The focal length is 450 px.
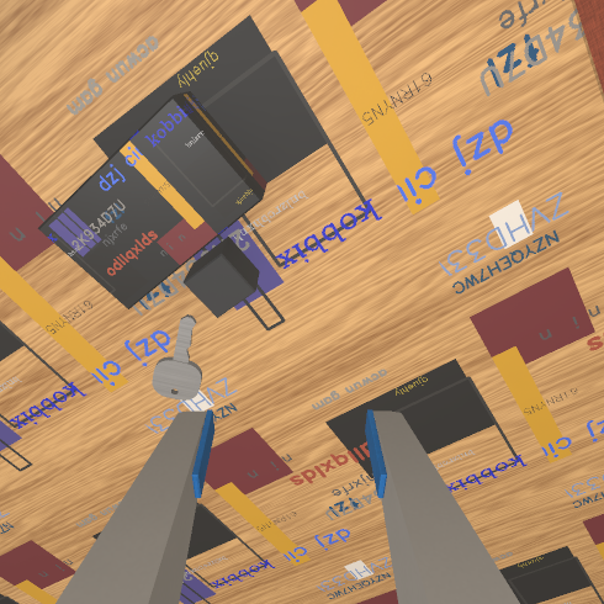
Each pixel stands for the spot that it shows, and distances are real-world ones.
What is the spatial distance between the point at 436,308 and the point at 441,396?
0.190 ft

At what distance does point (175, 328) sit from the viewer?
0.770 ft

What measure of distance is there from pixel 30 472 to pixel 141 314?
144 mm

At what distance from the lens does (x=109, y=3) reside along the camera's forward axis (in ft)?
0.549

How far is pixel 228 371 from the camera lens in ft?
0.814

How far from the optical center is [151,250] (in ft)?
0.600

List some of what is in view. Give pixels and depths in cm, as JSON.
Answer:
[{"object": "key", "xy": [179, 367], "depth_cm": 24.3}, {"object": "cube", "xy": [222, 277], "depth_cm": 19.6}, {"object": "box", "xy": [157, 201], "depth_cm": 17.3}]

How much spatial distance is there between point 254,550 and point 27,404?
0.596 ft

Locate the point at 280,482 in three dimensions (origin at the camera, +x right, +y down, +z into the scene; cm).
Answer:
(-1.4, 11.5, 28.9)

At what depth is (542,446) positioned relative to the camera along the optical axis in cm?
27.5

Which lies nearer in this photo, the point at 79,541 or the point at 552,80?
the point at 552,80

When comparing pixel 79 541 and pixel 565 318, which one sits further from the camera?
pixel 79 541

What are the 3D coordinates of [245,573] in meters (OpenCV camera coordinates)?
(-0.041, 0.200, 0.334)

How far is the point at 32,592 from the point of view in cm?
34.4

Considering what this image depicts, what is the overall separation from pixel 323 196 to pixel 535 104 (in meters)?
0.095

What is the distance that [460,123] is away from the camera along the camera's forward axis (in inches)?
7.41

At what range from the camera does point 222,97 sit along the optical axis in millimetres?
183
